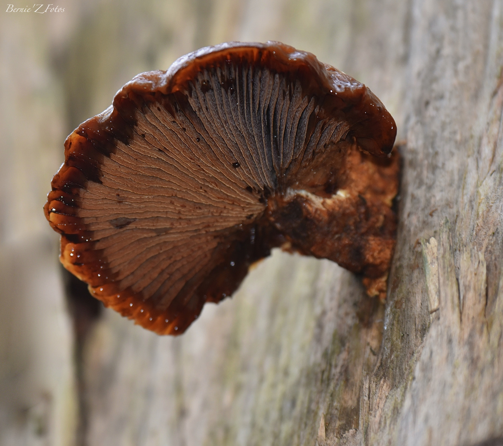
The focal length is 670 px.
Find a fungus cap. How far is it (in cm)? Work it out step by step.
Position in the image: (225, 180)
Edge pixels: (54, 227), (394, 132)
Size in pixels = √((394 − 54)² + (227 − 132)²) = 353 px
Actual size ≈ 2.6 cm
Distance = focal length × actual size ÷ size in pixels = 670 × 2.6 ÷ 353 = 4.9 cm
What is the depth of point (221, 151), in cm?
4.8
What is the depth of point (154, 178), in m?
0.048
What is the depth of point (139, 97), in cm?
4.4
